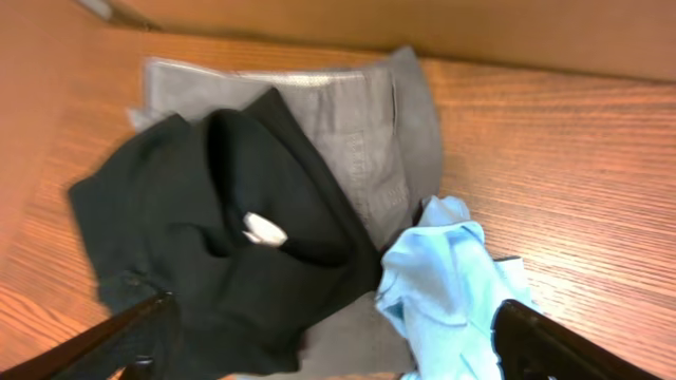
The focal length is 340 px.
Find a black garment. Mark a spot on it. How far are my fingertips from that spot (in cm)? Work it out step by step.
Where the fingertips would meet: pixel (335, 312), depth ≈ 9.5 cm
Black garment: pixel (163, 204), depth ≈ 23.4 cm
Forward = object depth - fingertip depth = 23.4 - 9.5 = 13.9 cm
Right of the fingertips ≈ -12.0 cm
Down from the fingertips ≈ -2.5 cm
Straight-line distance = √(forward² + right² + down²) = √(13.9² + (-12.0)² + (-2.5)²) = 18.5 cm
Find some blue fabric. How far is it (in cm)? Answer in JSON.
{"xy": [445, 289], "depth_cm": 22.1}
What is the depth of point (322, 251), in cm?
23.4
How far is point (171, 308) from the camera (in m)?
0.093
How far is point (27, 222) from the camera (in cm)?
45.6
